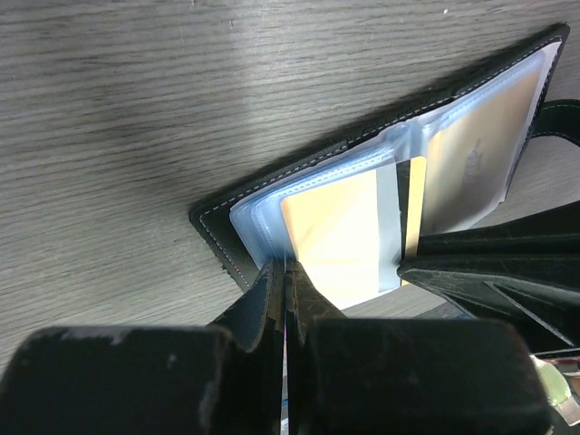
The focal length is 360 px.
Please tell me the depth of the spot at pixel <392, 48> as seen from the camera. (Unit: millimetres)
About 108 mm.
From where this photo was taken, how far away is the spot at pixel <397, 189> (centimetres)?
About 14.0 cm.
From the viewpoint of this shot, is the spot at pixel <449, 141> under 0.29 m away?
Yep.
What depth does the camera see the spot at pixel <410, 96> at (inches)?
About 4.9 in.
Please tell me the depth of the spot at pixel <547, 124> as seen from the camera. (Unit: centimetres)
About 17.0 cm.
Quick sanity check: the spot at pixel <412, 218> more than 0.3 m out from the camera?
Nope.
